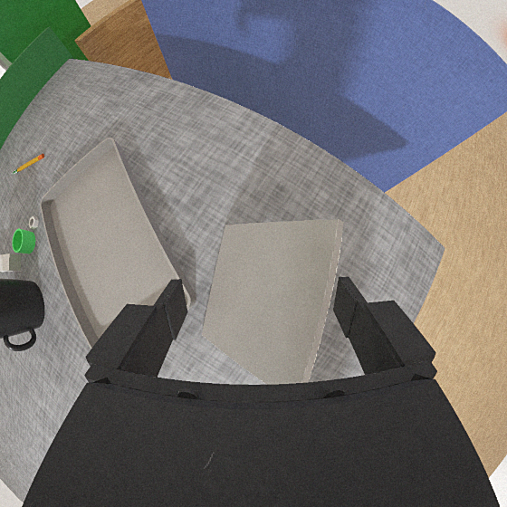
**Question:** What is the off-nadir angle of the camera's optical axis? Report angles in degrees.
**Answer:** 5°

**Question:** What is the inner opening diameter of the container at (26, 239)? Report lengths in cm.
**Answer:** 3 cm

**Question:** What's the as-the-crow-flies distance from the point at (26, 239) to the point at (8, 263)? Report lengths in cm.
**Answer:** 7 cm

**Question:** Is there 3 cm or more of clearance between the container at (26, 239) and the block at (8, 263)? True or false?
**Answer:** False

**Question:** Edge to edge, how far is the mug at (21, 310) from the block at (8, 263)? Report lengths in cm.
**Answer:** 3 cm

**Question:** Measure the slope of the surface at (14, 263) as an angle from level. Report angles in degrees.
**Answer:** 88°

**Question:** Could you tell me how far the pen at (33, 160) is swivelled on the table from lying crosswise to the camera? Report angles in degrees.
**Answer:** 6°

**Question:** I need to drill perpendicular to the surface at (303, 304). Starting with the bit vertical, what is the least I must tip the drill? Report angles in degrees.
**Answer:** 52°

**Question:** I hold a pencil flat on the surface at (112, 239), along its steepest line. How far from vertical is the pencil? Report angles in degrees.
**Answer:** 90°

